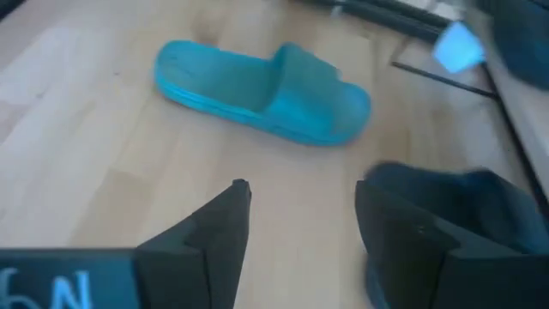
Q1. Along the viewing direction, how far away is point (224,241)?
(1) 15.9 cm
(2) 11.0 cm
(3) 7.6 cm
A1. (3)

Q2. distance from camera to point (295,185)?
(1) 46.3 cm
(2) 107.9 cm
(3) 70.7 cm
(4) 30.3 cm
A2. (4)

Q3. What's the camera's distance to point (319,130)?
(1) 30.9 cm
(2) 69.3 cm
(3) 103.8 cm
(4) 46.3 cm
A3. (1)

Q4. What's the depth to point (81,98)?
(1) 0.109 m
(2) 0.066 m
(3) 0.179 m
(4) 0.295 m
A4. (4)

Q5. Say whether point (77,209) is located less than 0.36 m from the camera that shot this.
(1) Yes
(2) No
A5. (1)

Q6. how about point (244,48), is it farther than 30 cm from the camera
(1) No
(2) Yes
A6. (2)

